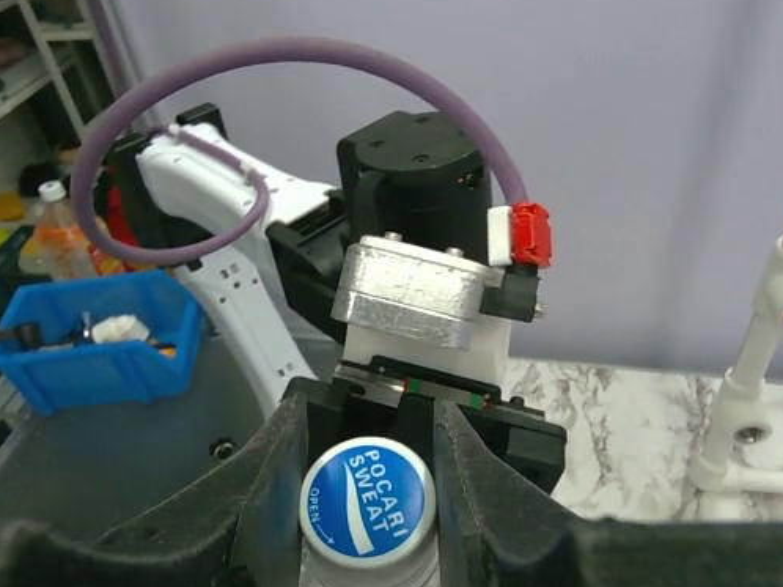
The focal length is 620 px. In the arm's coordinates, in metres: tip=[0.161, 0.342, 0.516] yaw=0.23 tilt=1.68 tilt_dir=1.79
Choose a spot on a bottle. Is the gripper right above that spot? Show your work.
Bottle: pixel (363, 581)
Spot straight below the gripper: below the picture
Error right in the picture ~ -0.002 m
Error up in the picture ~ -0.042 m, after correcting for the viewing angle (in raw pixels, the point is above the landing spot)
Picture right, in the arm's axes = (cos(yaw), sin(yaw)) = (cos(0.23), sin(0.23)) = (0.974, 0.228)
Picture up, in the arm's axes = (-sin(yaw), cos(yaw)) = (-0.228, 0.974)
Move = error right * picture right + error up * picture up = -0.002 * (0.974, 0.228) + (-0.042) * (-0.228, 0.974) = (0.008, -0.041) m
New position = tip + move = (0.161, 0.342) + (0.008, -0.041) = (0.169, 0.301) m
Length of the move = sqrt(0.008**2 + (-0.041)**2) = 0.042 m
Lined up (within 0.02 m)? 0.042 >= 0.02, so no
